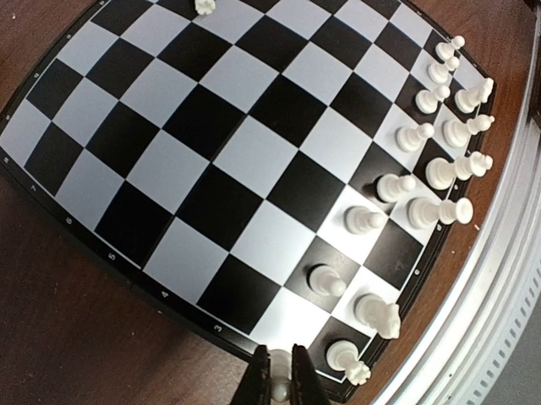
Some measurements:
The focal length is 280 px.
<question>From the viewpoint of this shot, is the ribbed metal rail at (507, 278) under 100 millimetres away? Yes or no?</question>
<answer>No</answer>
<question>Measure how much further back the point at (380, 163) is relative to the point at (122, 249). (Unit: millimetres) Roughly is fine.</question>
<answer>26</answer>
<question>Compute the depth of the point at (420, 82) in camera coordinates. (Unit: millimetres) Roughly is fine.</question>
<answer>163</answer>
